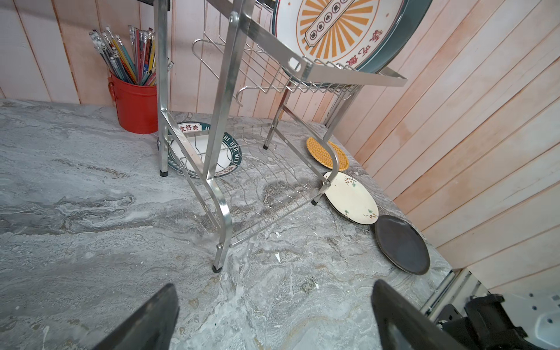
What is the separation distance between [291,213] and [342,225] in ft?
0.506

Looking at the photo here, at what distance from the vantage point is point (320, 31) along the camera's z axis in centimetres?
25.6

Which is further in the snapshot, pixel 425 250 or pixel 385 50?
pixel 425 250

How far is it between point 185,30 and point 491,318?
855 mm

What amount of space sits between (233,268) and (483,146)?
77.1cm

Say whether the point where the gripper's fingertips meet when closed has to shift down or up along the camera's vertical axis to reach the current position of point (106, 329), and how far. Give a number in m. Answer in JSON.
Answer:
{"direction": "down", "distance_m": 0.126}

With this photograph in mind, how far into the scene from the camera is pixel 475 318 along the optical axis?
36.3 cm

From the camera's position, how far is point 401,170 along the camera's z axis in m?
0.759

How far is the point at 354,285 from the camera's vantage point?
0.429 meters

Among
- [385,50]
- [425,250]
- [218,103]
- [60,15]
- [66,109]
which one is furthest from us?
[425,250]

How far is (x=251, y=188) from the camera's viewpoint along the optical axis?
1.641 feet

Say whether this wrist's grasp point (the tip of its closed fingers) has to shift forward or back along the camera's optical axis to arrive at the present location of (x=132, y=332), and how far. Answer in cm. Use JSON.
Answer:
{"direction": "back", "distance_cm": 2.8}

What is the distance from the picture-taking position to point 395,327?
0.076 meters

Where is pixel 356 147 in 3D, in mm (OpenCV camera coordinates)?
(380, -140, 904)

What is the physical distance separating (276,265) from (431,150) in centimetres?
66.6

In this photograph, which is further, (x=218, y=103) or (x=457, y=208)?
(x=457, y=208)

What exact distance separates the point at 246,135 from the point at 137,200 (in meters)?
0.362

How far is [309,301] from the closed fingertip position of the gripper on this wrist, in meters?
0.327

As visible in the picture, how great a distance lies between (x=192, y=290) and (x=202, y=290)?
0.015 m

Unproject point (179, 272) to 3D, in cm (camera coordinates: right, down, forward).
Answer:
(-15.5, 14.1, 32.1)

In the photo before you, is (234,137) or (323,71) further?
(234,137)

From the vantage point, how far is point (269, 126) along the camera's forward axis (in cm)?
72.9

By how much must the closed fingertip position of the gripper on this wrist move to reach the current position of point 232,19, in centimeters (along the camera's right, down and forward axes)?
(-3.2, -17.0, 6.2)

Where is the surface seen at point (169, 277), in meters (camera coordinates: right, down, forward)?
(-0.166, 0.144, 0.311)

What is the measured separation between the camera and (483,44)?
1.846ft

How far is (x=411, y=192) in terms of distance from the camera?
739mm

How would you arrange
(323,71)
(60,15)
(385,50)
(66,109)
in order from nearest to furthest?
(323,71) < (385,50) < (60,15) < (66,109)
